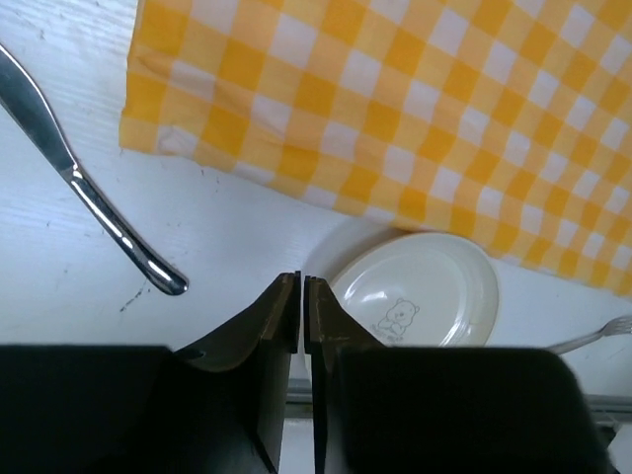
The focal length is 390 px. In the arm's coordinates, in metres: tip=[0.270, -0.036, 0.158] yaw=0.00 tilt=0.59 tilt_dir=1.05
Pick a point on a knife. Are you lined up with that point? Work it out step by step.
Knife: pixel (23, 99)
Spot straight below the gripper: (244, 189)
Error right in the picture ~ -0.123 m
Error up in the picture ~ 0.064 m
Picture right, in the arm's axes = (cos(yaw), sin(yaw)) = (cos(0.00), sin(0.00)) = (1.000, 0.000)
Picture up, in the arm's axes = (-sin(yaw), cos(yaw)) = (0.000, 1.000)
Move = error right * picture right + error up * picture up = -0.123 * (1.000, 0.000) + 0.064 * (0.000, 1.000) = (-0.123, 0.064) m
New position = tip + move = (0.270, -0.036) + (-0.123, 0.064) = (0.147, 0.028) m
Length of the move = sqrt((-0.123)**2 + 0.064**2) = 0.139 m
Lined up (within 0.02 m)? 0.139 >= 0.02, so no
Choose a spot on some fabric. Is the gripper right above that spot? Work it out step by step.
Fabric: pixel (470, 118)
Spot straight below the gripper: (244, 189)
Error right in the picture ~ 0.178 m
Error up in the picture ~ 0.047 m
Picture right, in the arm's axes = (cos(yaw), sin(yaw)) = (cos(0.00), sin(0.00)) = (1.000, 0.000)
Picture up, in the arm's axes = (-sin(yaw), cos(yaw)) = (0.000, 1.000)
Move = error right * picture right + error up * picture up = 0.178 * (1.000, 0.000) + 0.047 * (0.000, 1.000) = (0.178, 0.047) m
New position = tip + move = (0.270, -0.036) + (0.178, 0.047) = (0.448, 0.011) m
Length of the move = sqrt(0.178**2 + 0.047**2) = 0.184 m
Lined up (within 0.02 m)? 0.184 >= 0.02, so no
